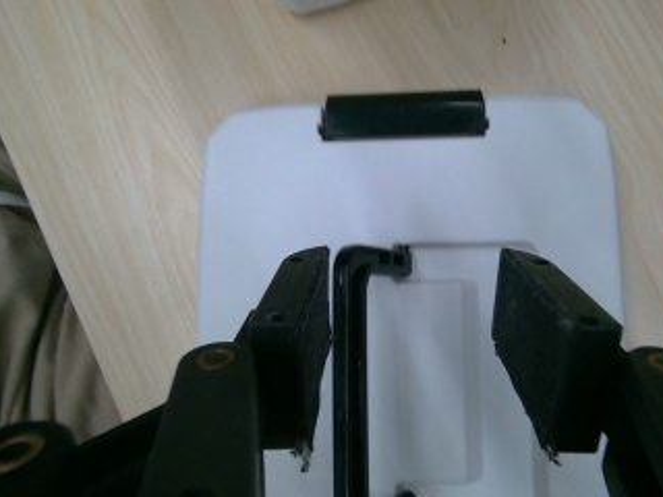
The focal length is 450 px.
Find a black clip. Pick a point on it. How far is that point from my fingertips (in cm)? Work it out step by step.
Where the fingertips would meet: at (403, 274), depth ≈ 11.2 cm
Black clip: at (402, 114), depth ≈ 18.7 cm
Forward = object depth - fingertip depth = 18.7 - 11.2 = 7.5 cm
Right of the fingertips ≈ 0.6 cm
Down from the fingertips ≈ -6.2 cm
Distance = sqrt(forward^2 + right^2 + down^2) = sqrt(7.5^2 + 0.6^2 + (-6.2)^2) = 9.7 cm
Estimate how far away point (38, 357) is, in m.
0.299
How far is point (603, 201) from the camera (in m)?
0.181
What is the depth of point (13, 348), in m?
0.294
